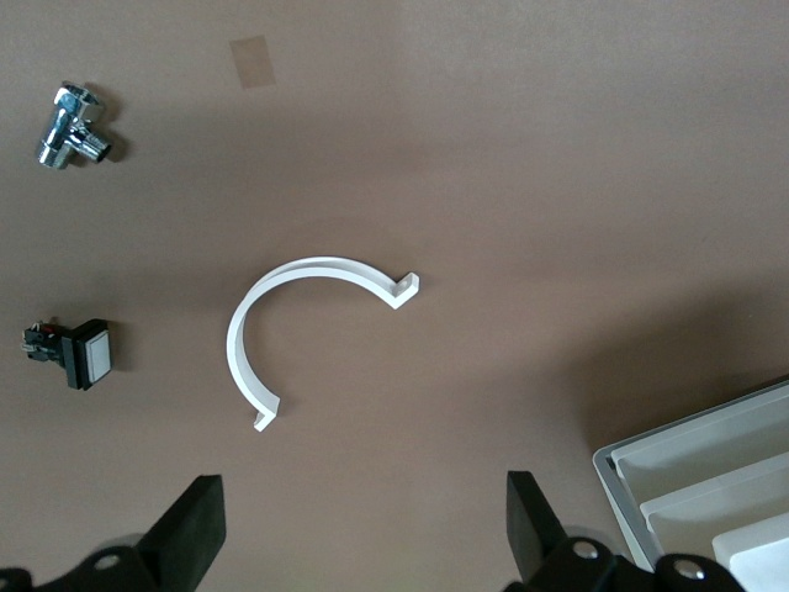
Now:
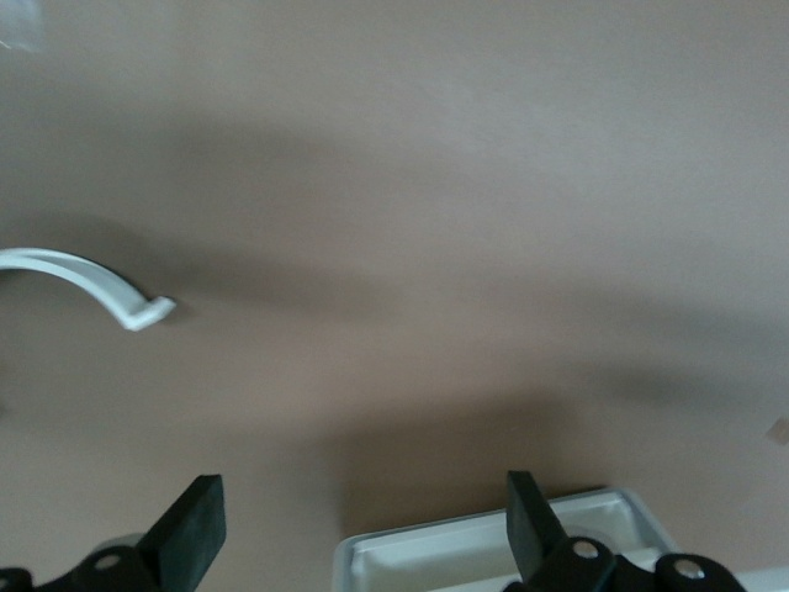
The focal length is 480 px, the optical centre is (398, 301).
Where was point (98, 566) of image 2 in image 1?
on the gripper
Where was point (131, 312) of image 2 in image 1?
[392, 293]
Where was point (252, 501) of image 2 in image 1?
[505, 435]
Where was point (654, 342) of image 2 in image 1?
out of view
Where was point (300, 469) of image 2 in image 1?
[545, 399]
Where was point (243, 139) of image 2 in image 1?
[459, 110]
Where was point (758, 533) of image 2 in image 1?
out of view
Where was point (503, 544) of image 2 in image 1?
[749, 431]
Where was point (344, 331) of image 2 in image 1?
[572, 264]
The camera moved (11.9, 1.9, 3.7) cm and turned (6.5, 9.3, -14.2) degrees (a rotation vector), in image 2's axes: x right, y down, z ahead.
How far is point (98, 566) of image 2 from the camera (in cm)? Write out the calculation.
Match in image 1: it moves with the camera, so can't triangulate
Depth ~ 10.1 cm
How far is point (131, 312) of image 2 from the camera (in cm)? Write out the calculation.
Match in image 1: (392, 293)
Lens distortion: small
With the camera's turn undone = (392, 293) rotated by (-6.5, -9.3, 14.2) degrees = (309, 336)
Parallax in x = 309 - 131 = 178 px
Pixels from centre = 309 - 398 = -89 px
Depth = (focal length * move right - pixels from centre * move ahead) / parallax = (480 * 11.9 - (-89) * 3.7) / 178 = (5712 - (-329.3)) / 178 = 6041.3 / 178 = 33.9 cm
